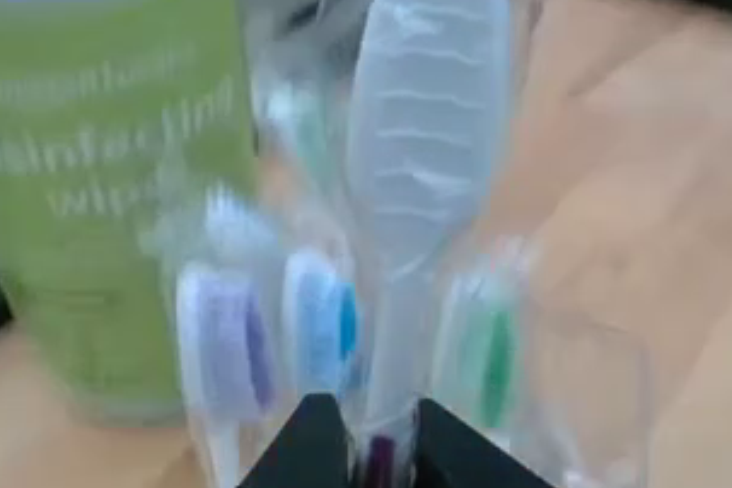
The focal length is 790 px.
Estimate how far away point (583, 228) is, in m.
0.391
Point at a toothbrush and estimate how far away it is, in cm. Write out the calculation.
Position in the image: (433, 66)
Edge pixels: (349, 174), (486, 190)
Size in the image = √((486 − 349)² + (190 − 174)²) = 138 px
Physical size ≈ 1.7 cm
Distance = focal length × physical size ÷ size in the image = 790 × 1.7 ÷ 138 = 9.7 cm
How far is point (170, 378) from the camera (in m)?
0.303
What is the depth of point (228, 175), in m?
0.261
